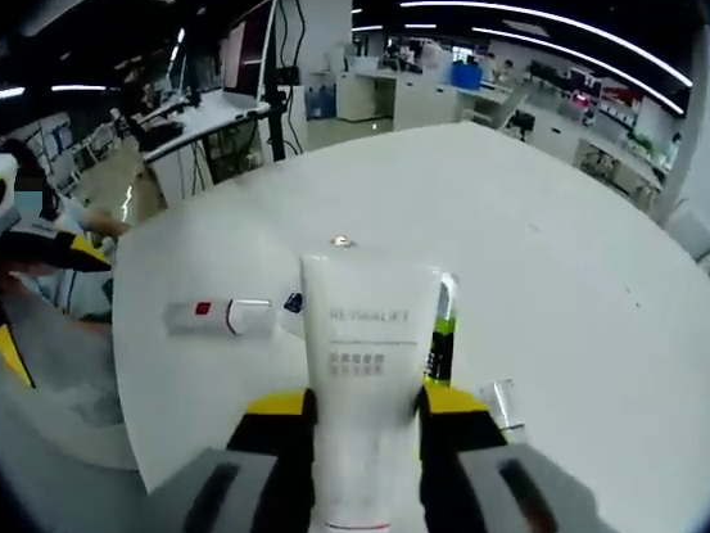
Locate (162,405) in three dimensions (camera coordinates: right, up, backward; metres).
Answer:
(-0.184, -0.129, -0.181)

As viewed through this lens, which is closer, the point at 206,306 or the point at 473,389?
the point at 473,389

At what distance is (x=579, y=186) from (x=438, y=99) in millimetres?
2122

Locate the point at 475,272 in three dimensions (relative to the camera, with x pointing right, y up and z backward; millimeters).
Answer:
(143, -7, -298)

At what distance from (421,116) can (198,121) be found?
2506mm

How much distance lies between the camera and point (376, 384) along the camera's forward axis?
0.095 metres

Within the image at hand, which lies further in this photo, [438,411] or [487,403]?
[487,403]

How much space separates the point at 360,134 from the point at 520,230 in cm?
308.5

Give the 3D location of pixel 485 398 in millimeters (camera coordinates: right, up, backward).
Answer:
(110, -112, -189)

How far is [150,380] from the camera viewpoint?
0.197 m

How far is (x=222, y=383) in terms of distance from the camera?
0.206 metres

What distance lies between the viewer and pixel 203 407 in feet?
0.612

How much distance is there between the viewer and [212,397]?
0.195m

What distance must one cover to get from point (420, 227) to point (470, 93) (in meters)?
2.349

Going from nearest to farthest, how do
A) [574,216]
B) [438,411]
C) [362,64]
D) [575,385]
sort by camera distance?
[438,411] → [575,385] → [574,216] → [362,64]

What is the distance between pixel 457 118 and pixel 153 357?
270.0 centimetres

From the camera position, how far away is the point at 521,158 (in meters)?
0.622

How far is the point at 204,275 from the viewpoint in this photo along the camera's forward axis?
30.4 centimetres

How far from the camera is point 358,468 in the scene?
3.91 inches

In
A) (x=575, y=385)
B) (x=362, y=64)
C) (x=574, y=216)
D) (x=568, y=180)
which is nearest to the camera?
(x=575, y=385)

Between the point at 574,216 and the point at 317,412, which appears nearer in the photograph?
the point at 317,412

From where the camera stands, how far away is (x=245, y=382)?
209 millimetres

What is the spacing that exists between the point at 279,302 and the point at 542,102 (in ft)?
15.621
